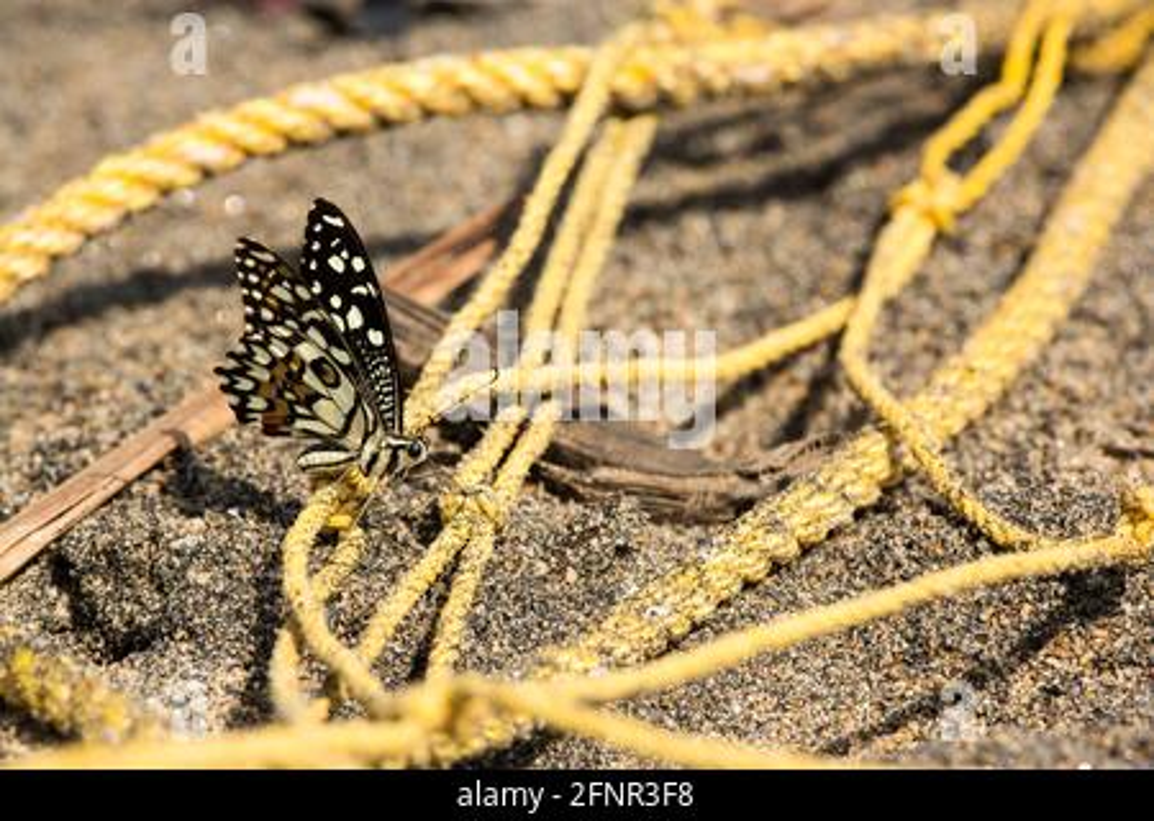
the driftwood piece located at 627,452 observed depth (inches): 16.9
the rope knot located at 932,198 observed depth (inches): 19.3
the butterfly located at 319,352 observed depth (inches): 15.7
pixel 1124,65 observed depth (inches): 21.0
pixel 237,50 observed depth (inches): 23.1
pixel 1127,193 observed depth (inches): 19.7
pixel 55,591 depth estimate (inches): 15.8
